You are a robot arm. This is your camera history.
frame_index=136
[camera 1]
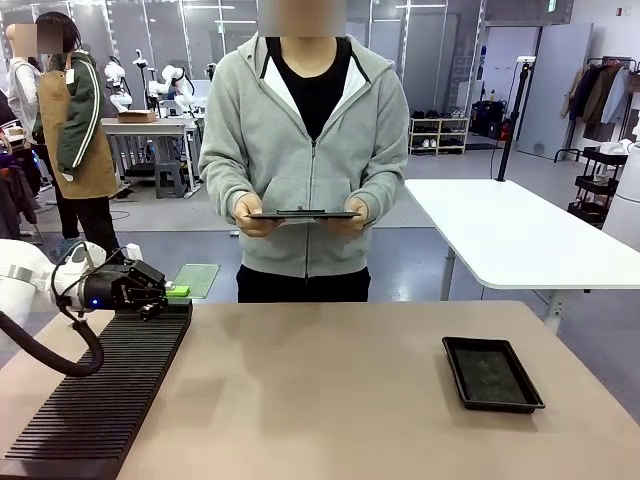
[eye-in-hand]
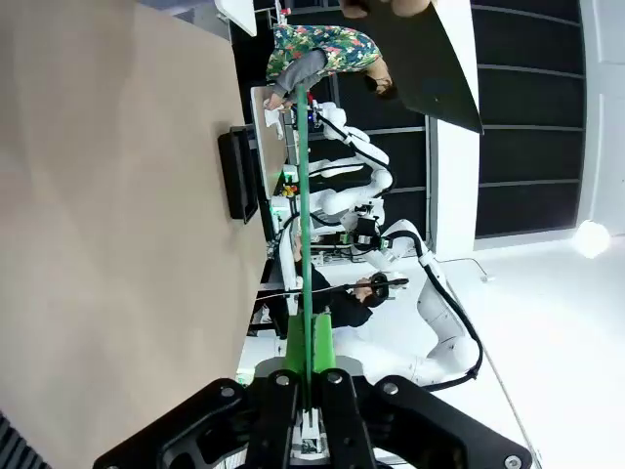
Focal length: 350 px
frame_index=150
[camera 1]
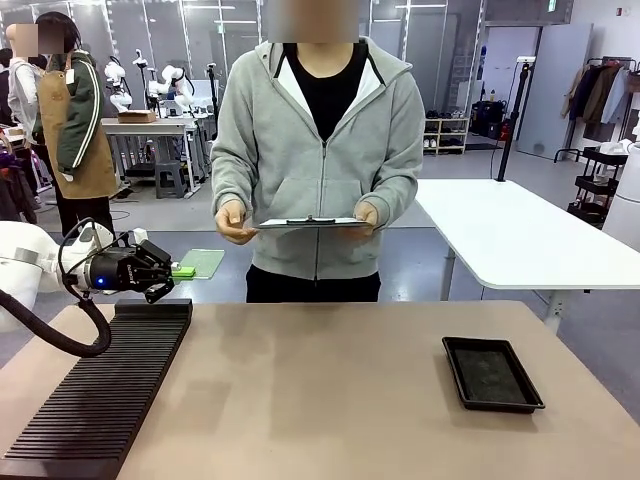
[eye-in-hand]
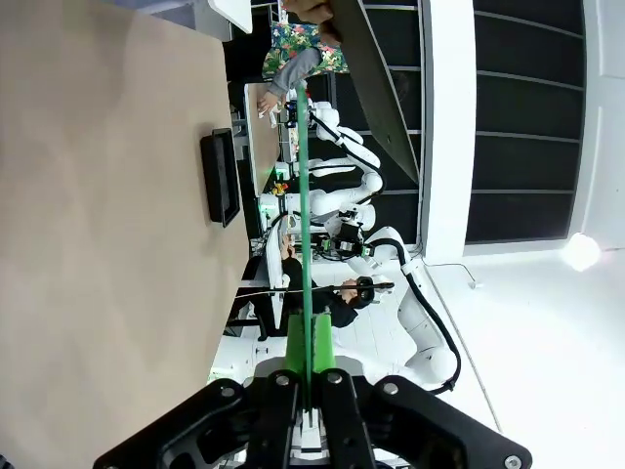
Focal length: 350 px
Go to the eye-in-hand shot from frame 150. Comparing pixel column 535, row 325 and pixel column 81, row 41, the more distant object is pixel column 535, row 325.
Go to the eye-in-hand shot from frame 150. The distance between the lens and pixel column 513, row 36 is 11.8 feet.
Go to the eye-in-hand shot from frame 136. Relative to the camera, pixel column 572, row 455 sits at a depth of 6.0 feet.
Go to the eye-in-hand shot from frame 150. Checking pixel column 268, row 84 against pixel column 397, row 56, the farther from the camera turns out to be pixel column 397, row 56.
